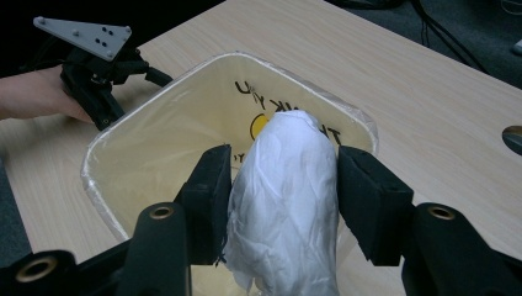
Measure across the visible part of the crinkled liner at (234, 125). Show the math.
True size ≈ 18.1 cm
Opposite edges: (81, 178), (329, 93)
Size in pixels = sqrt((329 - 81)^2 + (178 - 93)^2) = 262 px
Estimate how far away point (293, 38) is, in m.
0.470
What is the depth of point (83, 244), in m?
0.299
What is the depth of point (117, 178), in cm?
19.9
